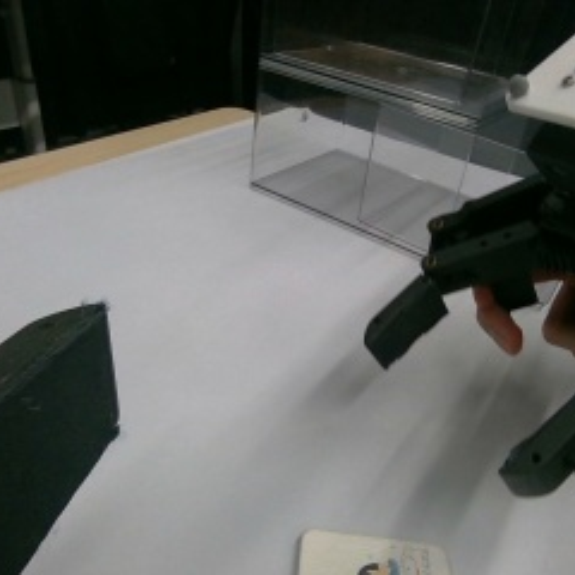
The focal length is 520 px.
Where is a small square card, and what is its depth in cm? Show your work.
Position in the image: (336, 554)
Edge pixels: (300, 552), (442, 552)
Apparent size = 442 - 300 = 142 px
Real size ≈ 5.8 cm
Distance = focal length * real size / apparent size = 520 * 5.8 / 142 = 21.2 cm
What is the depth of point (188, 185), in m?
0.454
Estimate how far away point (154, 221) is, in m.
0.397
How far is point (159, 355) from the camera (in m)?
0.282
